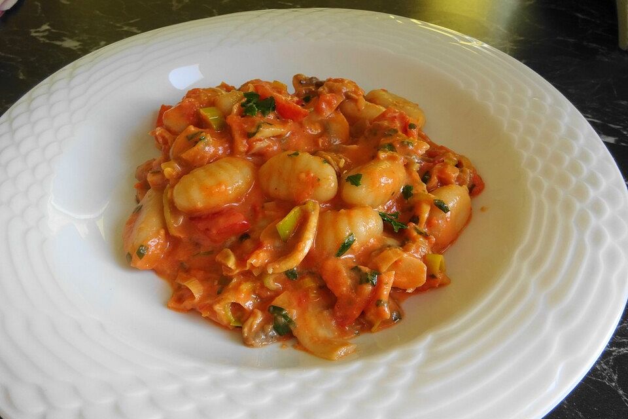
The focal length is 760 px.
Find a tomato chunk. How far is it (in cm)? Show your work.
Position in the image: (222, 224)
Edges: (190, 220), (250, 223)
Size in pixels = sqrt((250 - 190)^2 + (223 - 220)^2) = 60 px
Physical size: about 2.4 cm
Depth = focal length * physical size / size in pixels = 760 * 2.4 / 60 = 30.4 cm
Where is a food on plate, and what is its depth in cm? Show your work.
Position in the image: (299, 210)
Edges: (134, 210), (469, 210)
Size in pixels = 469 - 134 = 335 px
Physical size: about 13.4 cm
Depth = focal length * physical size / size in pixels = 760 * 13.4 / 335 = 30.4 cm
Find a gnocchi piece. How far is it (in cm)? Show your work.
Position in the image: (214, 186)
Edges: (174, 203), (252, 169)
Size in pixels = sqrt((252 - 174)^2 + (203 - 169)^2) = 85 px
Physical size: about 3.4 cm
Depth = focal length * physical size / size in pixels = 760 * 3.4 / 85 = 30.4 cm
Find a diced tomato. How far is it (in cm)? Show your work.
Position in the image: (345, 291)
Edges: (332, 258), (356, 318)
Size in pixels = sqrt((356 - 332)^2 + (318 - 258)^2) = 65 px
Physical size: about 2.4 cm
Depth = focal length * physical size / size in pixels = 760 * 2.4 / 65 = 28.1 cm
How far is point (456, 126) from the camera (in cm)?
35.9
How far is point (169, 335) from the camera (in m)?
0.281
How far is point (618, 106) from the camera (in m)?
0.406
